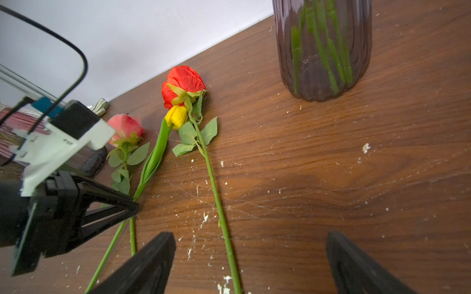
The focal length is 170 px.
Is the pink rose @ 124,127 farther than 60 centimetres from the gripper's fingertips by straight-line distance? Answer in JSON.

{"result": false}

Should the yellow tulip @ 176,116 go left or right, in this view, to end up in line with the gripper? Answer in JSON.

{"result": "right"}

